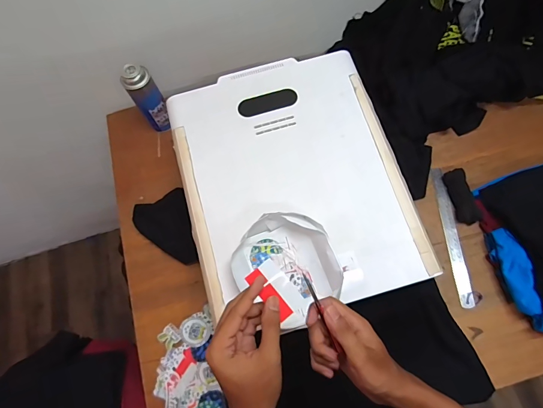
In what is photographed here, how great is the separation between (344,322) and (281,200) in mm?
303

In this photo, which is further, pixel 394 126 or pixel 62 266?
pixel 62 266

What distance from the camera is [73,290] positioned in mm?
1607

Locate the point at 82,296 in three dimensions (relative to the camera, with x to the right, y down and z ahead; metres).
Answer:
(-0.874, 0.429, 1.596)

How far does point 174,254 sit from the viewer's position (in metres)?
0.777

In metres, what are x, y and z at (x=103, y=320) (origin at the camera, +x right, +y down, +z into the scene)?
(-0.773, 0.538, 1.576)

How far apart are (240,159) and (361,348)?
0.425 m

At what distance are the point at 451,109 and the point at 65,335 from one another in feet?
3.794

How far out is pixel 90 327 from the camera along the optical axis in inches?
60.73

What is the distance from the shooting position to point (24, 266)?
169.2 cm

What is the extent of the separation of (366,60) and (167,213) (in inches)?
24.61

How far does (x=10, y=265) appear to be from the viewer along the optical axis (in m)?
1.689

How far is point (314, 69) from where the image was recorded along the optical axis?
2.381 feet

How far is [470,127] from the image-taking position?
0.821 m

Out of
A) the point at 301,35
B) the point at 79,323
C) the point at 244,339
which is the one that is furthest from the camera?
the point at 79,323

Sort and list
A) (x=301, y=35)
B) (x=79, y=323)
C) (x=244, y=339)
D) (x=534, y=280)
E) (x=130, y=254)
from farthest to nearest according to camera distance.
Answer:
(x=79, y=323) > (x=301, y=35) > (x=130, y=254) > (x=534, y=280) > (x=244, y=339)

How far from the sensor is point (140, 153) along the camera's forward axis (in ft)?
2.959

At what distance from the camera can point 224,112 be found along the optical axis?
707 mm

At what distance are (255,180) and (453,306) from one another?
0.496 metres

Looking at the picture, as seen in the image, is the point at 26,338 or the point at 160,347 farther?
the point at 26,338

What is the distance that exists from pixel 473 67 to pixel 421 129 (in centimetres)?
16.1

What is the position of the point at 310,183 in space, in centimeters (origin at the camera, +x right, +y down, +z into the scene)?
(7.5, -3.8, 64.0)
